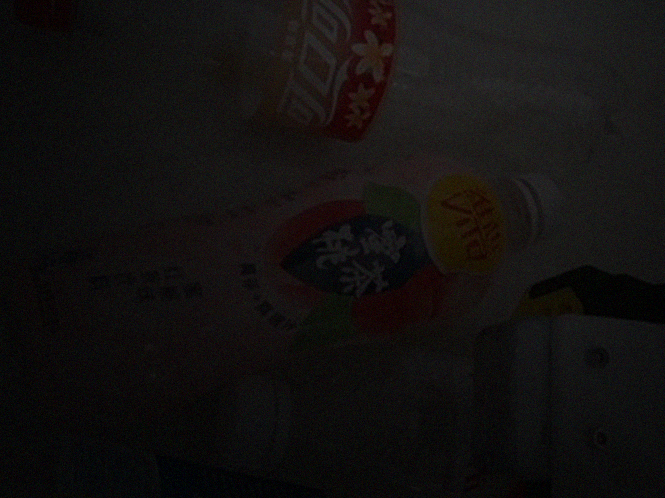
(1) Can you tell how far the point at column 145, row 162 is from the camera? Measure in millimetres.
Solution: roughly 295mm
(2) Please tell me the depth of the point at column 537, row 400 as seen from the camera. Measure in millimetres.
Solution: roughly 177mm
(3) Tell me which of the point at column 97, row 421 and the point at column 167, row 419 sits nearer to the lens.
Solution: the point at column 97, row 421
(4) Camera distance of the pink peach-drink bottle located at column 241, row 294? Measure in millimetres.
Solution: roughly 238mm
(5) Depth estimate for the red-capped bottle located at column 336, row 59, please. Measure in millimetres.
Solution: roughly 265mm
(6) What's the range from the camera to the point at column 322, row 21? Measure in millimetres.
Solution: roughly 262mm
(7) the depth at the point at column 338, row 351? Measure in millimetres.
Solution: roughly 285mm
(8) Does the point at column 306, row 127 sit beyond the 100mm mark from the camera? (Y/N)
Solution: Y
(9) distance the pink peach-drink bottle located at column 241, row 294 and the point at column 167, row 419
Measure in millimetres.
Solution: roughly 71mm
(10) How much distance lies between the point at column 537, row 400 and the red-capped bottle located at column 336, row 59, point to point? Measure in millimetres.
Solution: roughly 144mm
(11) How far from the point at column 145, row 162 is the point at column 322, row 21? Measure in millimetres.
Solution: roughly 89mm
